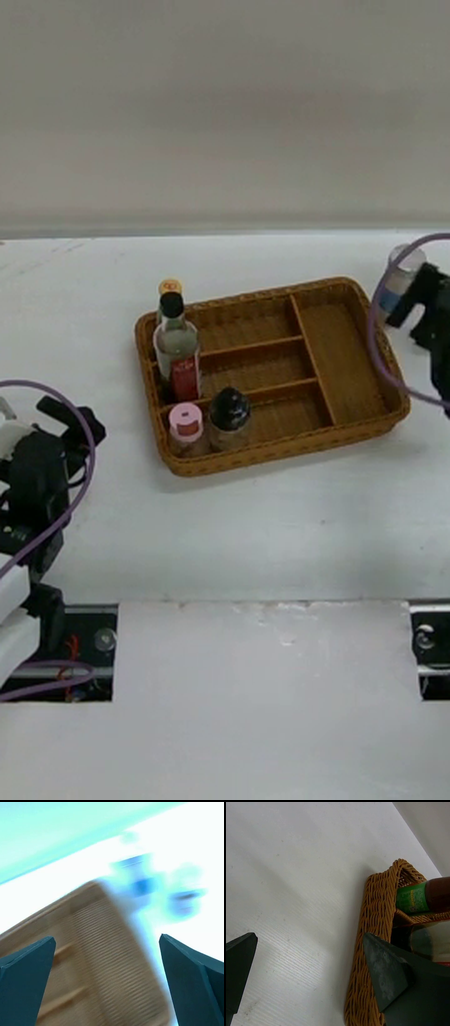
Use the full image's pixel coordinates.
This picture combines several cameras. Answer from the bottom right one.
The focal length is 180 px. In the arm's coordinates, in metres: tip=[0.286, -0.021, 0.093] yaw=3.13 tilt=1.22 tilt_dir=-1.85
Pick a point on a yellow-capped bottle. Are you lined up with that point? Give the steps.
Yellow-capped bottle: at (427, 895)
Going straight down, the gripper lands at: (269, 945)
Gap right in the image ≈ 0.192 m
Gap up in the image ≈ 0.072 m
Image right, in the arm's axes = (cos(yaw), sin(yaw)) = (cos(3.13), sin(3.13)) = (-1.000, 0.012)
Image up, in the arm's axes = (-sin(yaw), cos(yaw)) = (-0.012, -1.000)
Move = gap right * image right + gap up * image up = 0.192 * (-1.000, 0.012) + 0.072 * (-0.012, -1.000) = (-0.193, -0.070) m
Target = tip + move = (0.286, -0.021) + (-0.193, -0.070) = (0.093, -0.091) m
Length of the move = sqrt((-0.193)^2 + (-0.070)^2) = 0.205 m
Lined up (within 0.02 m)? 0.205 >= 0.02, so no
